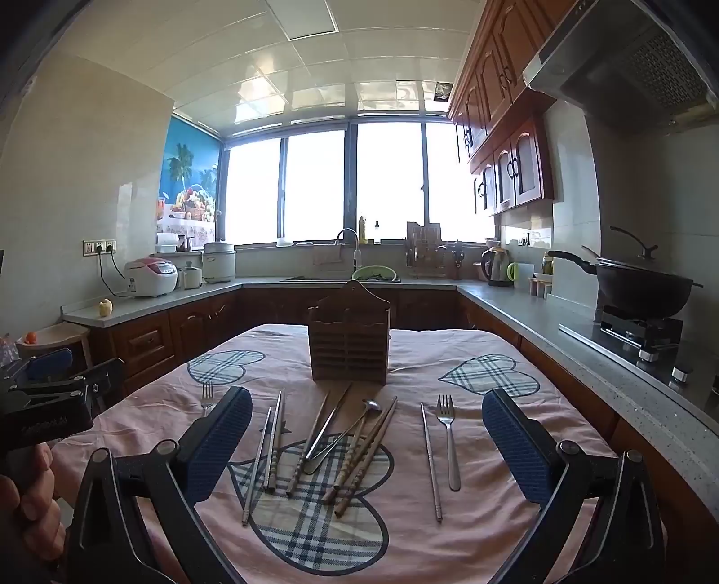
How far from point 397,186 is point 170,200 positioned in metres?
1.958

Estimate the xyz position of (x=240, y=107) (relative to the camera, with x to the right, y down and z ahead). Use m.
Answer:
(-1.073, -1.725, 1.730)

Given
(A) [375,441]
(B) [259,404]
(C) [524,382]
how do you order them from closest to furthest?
(A) [375,441] → (B) [259,404] → (C) [524,382]

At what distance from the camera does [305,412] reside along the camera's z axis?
40.3cm

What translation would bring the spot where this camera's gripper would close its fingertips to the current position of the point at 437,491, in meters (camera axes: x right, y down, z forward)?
(0.076, 0.158, 0.110)

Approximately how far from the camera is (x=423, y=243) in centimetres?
198.9

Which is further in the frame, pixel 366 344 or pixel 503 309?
pixel 503 309

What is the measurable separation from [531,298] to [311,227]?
1.952m

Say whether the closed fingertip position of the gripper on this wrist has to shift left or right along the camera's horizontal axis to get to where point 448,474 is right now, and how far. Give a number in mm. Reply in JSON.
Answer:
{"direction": "right", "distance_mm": 95}

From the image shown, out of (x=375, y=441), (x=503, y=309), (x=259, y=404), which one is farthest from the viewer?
(x=503, y=309)

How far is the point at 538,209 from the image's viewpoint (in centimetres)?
121.9

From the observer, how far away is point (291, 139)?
2290 millimetres

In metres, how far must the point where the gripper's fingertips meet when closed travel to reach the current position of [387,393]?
0.356

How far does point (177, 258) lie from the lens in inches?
68.37

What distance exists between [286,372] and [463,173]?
232.8cm

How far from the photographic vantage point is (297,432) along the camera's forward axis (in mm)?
351

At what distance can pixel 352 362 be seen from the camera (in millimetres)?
508

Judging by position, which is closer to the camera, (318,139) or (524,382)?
(524,382)

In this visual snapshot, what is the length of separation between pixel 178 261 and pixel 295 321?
1.065 m

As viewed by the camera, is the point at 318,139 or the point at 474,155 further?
the point at 318,139

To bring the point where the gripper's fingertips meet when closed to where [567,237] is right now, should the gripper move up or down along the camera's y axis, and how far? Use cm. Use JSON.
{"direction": "up", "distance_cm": 31.9}

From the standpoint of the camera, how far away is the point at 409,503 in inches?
8.95

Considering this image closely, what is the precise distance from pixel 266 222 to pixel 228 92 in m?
1.322

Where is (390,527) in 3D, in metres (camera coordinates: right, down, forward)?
(0.024, 0.205, 0.198)

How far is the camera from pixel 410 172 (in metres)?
2.238

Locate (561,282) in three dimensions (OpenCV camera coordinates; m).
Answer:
(0.814, -0.106, 0.937)

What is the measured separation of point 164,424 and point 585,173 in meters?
1.335
